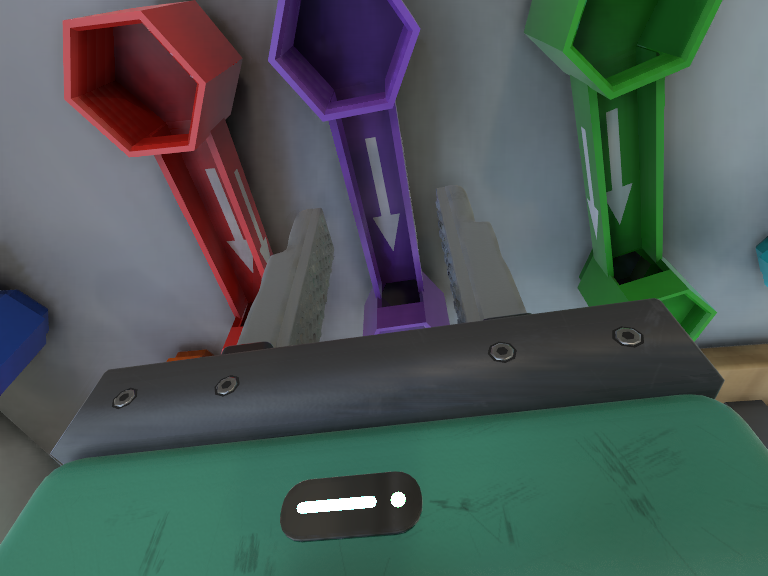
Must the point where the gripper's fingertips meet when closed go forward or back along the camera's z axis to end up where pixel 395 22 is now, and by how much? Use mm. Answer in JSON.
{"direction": "back", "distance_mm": 32}

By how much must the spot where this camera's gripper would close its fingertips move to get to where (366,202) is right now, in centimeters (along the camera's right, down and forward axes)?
(-0.7, -1.0, 1.4)

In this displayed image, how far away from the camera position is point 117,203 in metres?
0.196

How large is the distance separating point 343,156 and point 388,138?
21mm

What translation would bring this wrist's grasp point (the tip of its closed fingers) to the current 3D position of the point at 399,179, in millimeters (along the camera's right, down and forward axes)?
(7, -18, 7)

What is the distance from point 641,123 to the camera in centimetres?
15.3

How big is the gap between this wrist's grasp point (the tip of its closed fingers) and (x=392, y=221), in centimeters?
2.1

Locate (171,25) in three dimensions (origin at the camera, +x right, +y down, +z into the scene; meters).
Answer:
(-0.061, -0.075, 0.119)

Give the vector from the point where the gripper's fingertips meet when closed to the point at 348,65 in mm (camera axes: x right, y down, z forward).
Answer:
(-11, -48, -23)

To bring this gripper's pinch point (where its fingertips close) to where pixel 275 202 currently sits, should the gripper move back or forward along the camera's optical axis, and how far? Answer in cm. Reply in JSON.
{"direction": "forward", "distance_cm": 3.3}

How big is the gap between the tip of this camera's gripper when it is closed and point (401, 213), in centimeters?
2.1

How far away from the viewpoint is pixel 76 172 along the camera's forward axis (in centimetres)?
18.6

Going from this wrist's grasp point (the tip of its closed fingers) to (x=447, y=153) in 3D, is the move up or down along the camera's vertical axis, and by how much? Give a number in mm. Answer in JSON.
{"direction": "up", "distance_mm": 32}

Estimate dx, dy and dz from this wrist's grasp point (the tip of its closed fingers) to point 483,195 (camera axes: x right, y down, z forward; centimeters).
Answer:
(4.7, -1.7, 3.1)

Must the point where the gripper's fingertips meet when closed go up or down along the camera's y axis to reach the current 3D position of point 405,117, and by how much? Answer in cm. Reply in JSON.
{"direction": "up", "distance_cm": 4.4}

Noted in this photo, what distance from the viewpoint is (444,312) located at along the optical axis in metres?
0.203

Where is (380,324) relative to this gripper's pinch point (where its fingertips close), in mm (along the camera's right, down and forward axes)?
(-1, 42, 19)

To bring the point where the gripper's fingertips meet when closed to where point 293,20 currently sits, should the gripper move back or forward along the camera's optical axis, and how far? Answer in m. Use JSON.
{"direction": "back", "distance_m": 0.041}

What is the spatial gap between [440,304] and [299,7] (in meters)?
0.133

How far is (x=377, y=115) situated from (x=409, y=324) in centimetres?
8.4
